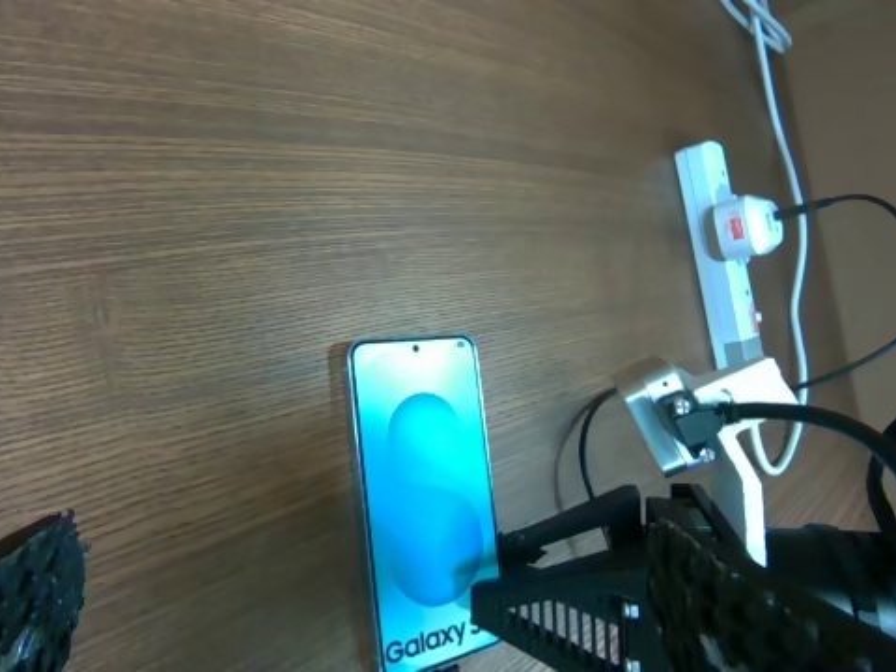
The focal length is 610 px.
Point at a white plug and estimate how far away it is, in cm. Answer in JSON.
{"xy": [751, 234], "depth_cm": 47.2}
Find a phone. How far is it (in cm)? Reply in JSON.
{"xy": [426, 506], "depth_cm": 27.4}
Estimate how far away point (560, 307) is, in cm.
38.0
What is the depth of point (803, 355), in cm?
65.3
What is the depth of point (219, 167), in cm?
24.4
